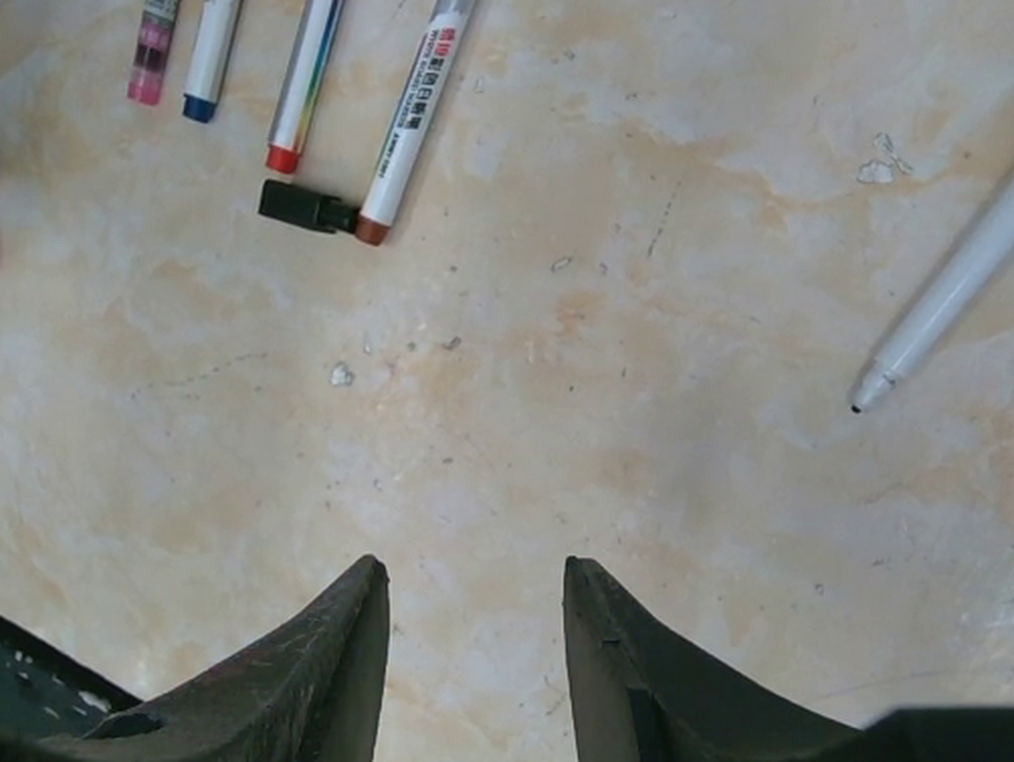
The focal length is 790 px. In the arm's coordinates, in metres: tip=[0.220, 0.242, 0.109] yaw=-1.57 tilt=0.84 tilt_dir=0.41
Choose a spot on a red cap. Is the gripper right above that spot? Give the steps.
Red cap: at (281, 160)
Going straight down, the gripper lands at: (612, 491)
Gap right in the image ≈ -0.109 m
Gap up in the image ≈ 0.101 m
Image right, in the arm's axes = (cos(yaw), sin(yaw)) = (cos(-1.57), sin(-1.57)) = (0.001, -1.000)
Image up, in the arm's axes = (-sin(yaw), cos(yaw)) = (1.000, 0.001)
Move = gap right * image right + gap up * image up = -0.109 * (0.001, -1.000) + 0.101 * (1.000, 0.001) = (0.101, 0.109) m
Target = tip + move = (0.220, 0.242) + (0.101, 0.109) = (0.321, 0.351) m
Distance to move = sqrt(0.101^2 + 0.109^2) = 0.149 m
Lined up (within 0.02 m)? 0.149 >= 0.02, so no
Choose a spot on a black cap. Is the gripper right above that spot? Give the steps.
Black cap: at (293, 205)
Going straight down, the gripper lands at: (612, 491)
Gap right in the image ≈ -0.102 m
Gap up in the image ≈ 0.086 m
Image right, in the arm's axes = (cos(yaw), sin(yaw)) = (cos(-1.57), sin(-1.57)) = (0.001, -1.000)
Image up, in the arm's axes = (-sin(yaw), cos(yaw)) = (1.000, 0.001)
Move = gap right * image right + gap up * image up = -0.102 * (0.001, -1.000) + 0.086 * (1.000, 0.001) = (0.086, 0.102) m
Target = tip + move = (0.220, 0.242) + (0.086, 0.102) = (0.306, 0.344) m
Distance to move = sqrt(0.086^2 + 0.102^2) = 0.133 m
Lined up (within 0.02 m)? 0.133 >= 0.02, so no
